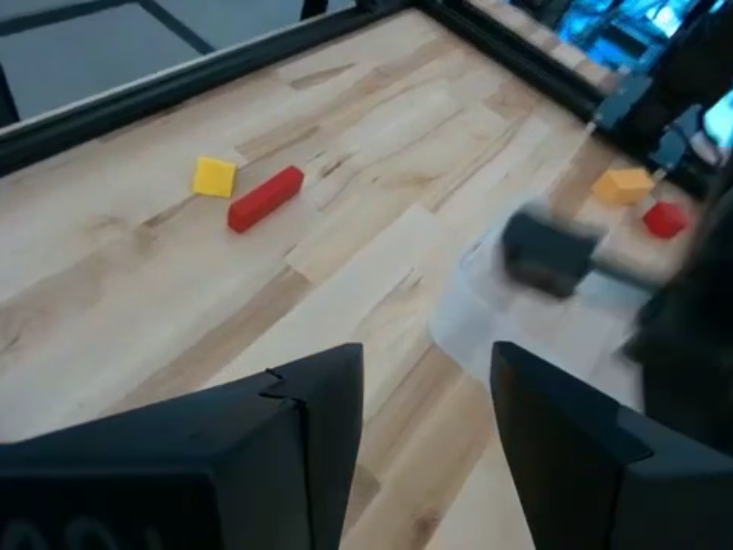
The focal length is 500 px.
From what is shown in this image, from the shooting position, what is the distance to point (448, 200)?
1.627 feet

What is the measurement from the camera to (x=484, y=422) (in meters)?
0.364

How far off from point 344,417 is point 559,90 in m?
0.694

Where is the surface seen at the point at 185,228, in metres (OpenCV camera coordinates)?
(-0.142, -0.037, 0.393)

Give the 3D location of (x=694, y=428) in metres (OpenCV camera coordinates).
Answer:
(0.116, 0.054, 0.170)

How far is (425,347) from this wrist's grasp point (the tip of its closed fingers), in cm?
28.4

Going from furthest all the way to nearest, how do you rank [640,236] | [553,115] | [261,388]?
1. [553,115]
2. [640,236]
3. [261,388]

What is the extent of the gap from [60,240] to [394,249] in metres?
0.257

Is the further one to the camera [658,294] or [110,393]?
[110,393]

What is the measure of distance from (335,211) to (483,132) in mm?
242

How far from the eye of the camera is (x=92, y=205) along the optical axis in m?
0.382

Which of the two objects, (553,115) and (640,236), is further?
(553,115)

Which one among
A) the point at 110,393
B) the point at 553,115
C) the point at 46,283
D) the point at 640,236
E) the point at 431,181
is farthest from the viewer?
the point at 553,115

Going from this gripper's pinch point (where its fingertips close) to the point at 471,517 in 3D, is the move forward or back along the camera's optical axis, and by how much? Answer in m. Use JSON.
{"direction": "forward", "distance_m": 0.212}

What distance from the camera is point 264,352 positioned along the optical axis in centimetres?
35.0

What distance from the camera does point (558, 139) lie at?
618 millimetres

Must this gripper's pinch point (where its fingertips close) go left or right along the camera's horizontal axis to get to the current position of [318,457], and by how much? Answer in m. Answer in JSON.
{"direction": "left", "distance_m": 0.020}

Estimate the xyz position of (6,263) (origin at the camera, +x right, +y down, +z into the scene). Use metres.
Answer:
(-0.241, -0.008, 0.337)

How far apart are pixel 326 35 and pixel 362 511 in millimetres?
523

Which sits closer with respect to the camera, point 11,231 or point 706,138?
point 11,231

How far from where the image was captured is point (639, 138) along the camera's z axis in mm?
634

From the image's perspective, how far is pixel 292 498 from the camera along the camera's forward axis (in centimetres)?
5.6

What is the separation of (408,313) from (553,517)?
327 millimetres

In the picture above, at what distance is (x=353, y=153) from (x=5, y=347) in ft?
1.075

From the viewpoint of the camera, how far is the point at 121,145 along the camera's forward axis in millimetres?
422

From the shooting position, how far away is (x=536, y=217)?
17.9 centimetres

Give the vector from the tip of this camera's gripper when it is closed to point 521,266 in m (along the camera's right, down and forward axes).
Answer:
(0.045, -0.023, 0.077)
